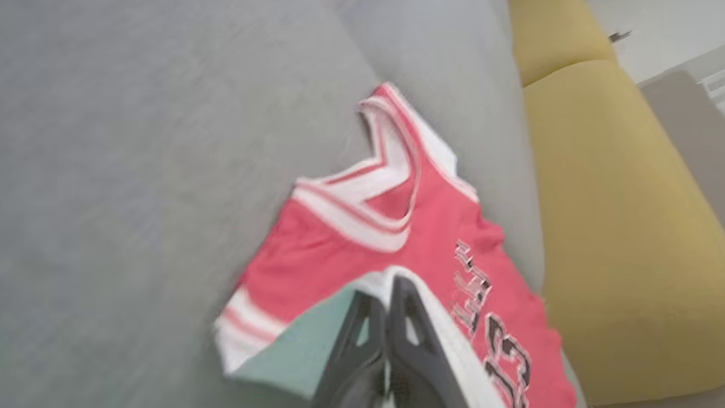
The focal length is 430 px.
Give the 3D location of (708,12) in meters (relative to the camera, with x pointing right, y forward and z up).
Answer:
(1.467, 1.772, 0.818)

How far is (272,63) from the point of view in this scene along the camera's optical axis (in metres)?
0.247

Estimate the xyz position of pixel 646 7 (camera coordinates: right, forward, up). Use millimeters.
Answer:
(1411, 2121, 981)

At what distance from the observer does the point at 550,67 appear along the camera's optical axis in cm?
160.0

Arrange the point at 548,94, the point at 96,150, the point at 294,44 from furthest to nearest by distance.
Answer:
1. the point at 548,94
2. the point at 294,44
3. the point at 96,150

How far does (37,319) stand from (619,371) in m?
0.940

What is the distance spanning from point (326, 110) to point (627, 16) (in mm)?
2522

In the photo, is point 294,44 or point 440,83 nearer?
point 294,44

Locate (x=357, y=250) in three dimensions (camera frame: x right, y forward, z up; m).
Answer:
(-0.002, 0.230, -0.025)

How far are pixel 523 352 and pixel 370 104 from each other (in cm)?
26.4

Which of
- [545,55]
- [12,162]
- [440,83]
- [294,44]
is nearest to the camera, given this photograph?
[12,162]

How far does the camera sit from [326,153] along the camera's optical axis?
0.832ft

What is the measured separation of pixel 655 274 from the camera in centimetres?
73.7

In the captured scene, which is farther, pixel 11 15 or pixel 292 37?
pixel 292 37

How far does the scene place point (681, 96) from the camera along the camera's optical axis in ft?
4.940

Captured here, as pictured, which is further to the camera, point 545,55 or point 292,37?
point 545,55

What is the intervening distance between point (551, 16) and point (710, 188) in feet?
3.513

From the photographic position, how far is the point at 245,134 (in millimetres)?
206

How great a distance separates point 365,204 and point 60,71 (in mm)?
150

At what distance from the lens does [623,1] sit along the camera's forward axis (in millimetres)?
2313

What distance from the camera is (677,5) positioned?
1.955 metres

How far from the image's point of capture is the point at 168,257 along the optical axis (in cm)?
15.3

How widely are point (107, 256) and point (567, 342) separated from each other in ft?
2.730
